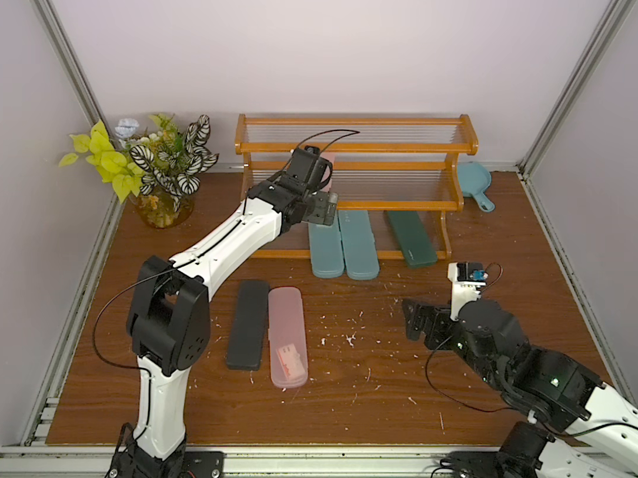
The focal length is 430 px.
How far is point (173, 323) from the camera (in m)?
0.51
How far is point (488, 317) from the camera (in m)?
0.55
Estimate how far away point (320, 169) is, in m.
0.73
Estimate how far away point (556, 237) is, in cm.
113.6
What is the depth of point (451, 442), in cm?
78.7
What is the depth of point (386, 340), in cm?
91.0
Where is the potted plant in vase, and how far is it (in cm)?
(155, 167), 87.9 cm
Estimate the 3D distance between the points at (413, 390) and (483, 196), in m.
0.55
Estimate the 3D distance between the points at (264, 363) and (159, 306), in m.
0.39
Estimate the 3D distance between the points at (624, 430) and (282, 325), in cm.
60.4
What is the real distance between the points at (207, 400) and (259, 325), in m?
0.18
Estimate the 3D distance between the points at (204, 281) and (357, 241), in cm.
56.9
